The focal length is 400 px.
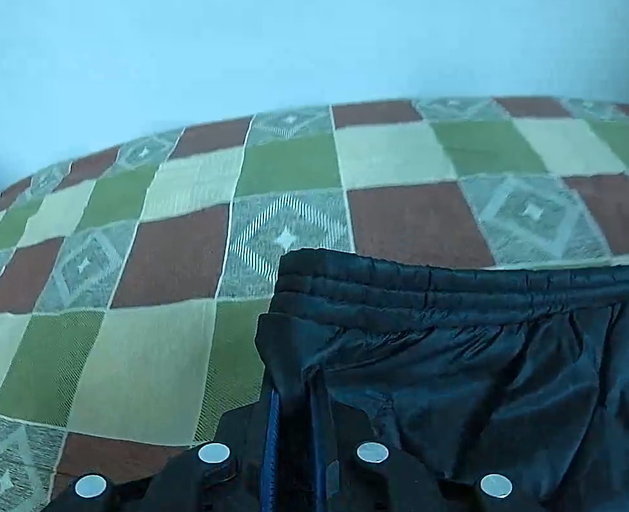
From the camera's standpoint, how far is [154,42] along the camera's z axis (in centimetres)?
45.3

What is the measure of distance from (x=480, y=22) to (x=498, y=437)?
48.5cm

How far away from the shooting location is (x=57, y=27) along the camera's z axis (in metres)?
0.424

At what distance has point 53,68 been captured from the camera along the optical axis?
18.37 inches

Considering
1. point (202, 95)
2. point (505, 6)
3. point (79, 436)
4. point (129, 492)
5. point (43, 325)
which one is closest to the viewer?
point (129, 492)

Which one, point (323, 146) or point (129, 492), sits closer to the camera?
point (129, 492)

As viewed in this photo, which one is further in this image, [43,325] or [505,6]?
[505,6]

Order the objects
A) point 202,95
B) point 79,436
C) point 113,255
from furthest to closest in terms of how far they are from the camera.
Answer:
1. point 202,95
2. point 113,255
3. point 79,436

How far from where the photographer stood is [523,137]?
36.7 centimetres

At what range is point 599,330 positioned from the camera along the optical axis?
0.550 feet

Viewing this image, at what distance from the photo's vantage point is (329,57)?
0.465m

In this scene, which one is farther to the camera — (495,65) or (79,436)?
(495,65)

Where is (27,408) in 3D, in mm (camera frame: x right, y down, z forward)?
(-219, 114, 228)

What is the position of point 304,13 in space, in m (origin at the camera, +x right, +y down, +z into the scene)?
(-0.009, -0.305, 0.430)

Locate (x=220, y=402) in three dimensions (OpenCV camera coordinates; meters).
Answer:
(-0.056, 0.087, 0.220)

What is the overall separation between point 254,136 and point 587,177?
1.196 feet

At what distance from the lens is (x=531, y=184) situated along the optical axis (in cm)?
31.2

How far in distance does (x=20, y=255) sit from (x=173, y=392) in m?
0.314

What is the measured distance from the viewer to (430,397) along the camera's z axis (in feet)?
0.475

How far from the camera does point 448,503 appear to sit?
2.40 inches

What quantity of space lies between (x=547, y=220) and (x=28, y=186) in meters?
0.710

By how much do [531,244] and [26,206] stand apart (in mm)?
626

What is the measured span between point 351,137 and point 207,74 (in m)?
0.235
